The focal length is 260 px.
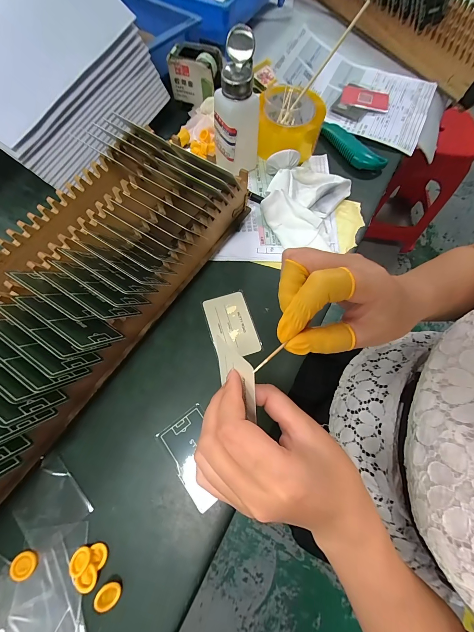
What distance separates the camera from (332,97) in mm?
504

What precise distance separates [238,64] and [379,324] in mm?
352

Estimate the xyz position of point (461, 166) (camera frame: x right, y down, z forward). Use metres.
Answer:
(0.781, -0.520, 0.901)

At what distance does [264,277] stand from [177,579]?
1.093 feet

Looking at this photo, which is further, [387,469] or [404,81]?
[404,81]

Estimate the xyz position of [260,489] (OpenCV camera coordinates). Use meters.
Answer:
(0.013, 0.097, 0.145)

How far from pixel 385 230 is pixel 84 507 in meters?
1.286

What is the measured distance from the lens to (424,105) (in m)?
0.481

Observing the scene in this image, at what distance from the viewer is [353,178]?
1.372 ft

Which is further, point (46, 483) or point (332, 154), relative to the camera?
point (332, 154)

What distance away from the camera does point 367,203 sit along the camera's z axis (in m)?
0.408

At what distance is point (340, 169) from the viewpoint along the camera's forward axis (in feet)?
1.375

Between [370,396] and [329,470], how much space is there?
231 millimetres

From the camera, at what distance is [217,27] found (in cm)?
46.4

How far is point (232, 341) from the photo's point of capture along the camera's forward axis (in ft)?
1.054

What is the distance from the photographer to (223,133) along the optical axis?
0.360 meters

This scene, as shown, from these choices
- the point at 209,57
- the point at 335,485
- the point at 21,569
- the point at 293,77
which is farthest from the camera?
the point at 293,77

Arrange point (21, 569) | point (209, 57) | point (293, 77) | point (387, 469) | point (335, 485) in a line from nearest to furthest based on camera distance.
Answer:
point (335, 485) → point (21, 569) → point (387, 469) → point (209, 57) → point (293, 77)

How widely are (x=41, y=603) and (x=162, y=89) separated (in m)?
0.648

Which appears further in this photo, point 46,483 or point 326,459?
point 46,483

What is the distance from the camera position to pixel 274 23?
56.5cm

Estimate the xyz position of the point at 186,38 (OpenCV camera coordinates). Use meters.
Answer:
(-0.085, -0.466, 0.435)

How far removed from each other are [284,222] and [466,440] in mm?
311
